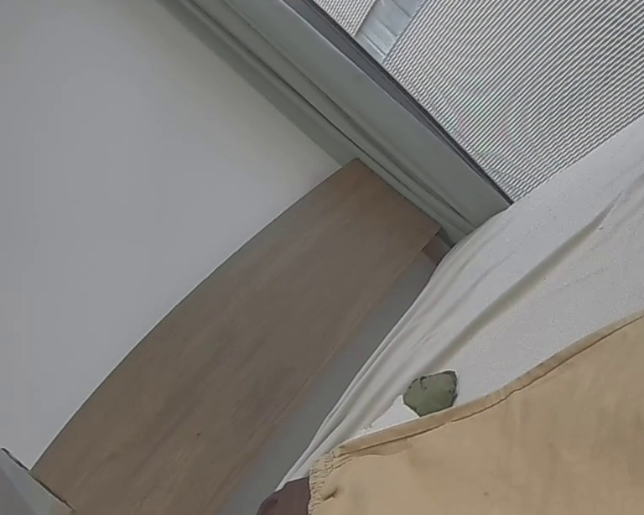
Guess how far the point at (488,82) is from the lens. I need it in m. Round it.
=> ~1.2 meters
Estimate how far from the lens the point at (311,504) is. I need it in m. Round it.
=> ~0.5 meters
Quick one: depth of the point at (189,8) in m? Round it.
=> ~1.6 meters
